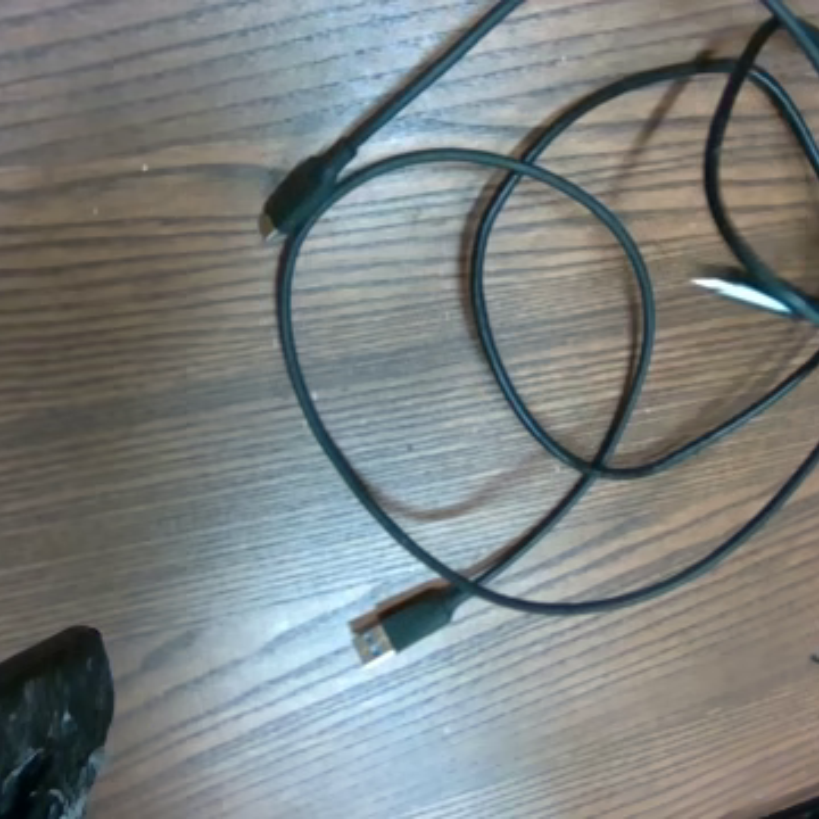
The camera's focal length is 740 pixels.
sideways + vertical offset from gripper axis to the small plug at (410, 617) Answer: 1.0 inches left, then 5.0 inches down
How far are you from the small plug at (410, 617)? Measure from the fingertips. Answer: ~7.8 inches
